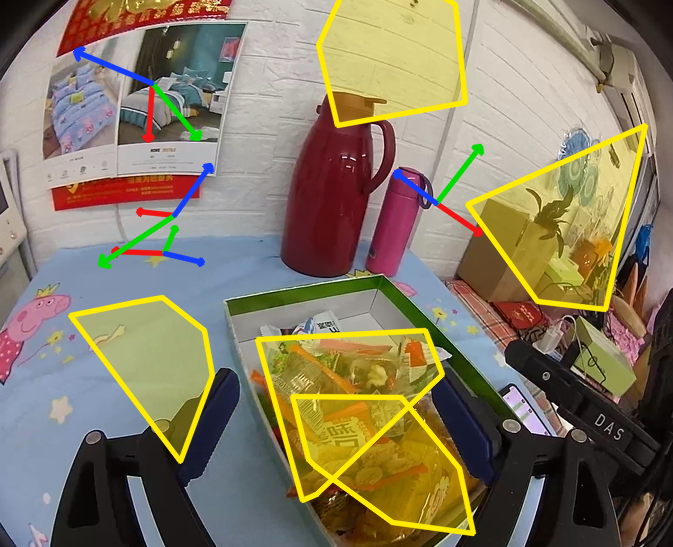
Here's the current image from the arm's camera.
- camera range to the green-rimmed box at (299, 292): 300 millimetres
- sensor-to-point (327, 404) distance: 197 millimetres
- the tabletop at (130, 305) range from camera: 299 millimetres
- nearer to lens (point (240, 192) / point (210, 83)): point (210, 83)
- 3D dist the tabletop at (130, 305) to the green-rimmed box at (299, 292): 256 millimetres
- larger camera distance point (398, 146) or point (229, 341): point (398, 146)
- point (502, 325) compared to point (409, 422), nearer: point (409, 422)
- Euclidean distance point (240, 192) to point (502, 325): 668 millimetres
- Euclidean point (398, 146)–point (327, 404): 497 millimetres
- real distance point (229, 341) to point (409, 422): 221 millimetres
